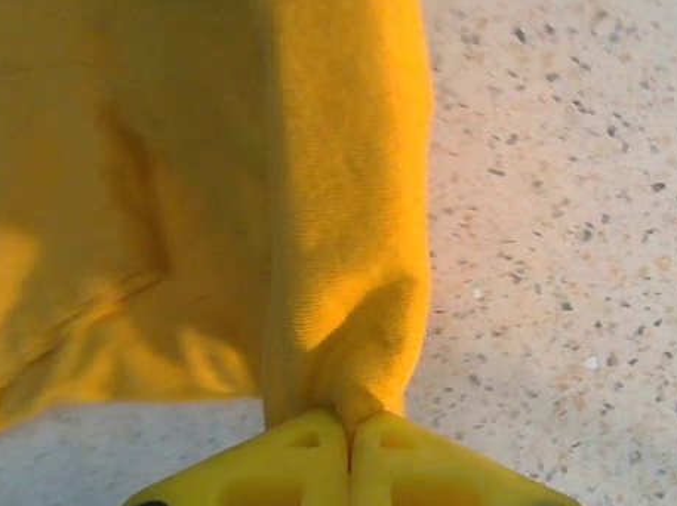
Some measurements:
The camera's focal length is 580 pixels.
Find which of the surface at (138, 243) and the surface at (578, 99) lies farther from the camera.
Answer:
the surface at (138, 243)
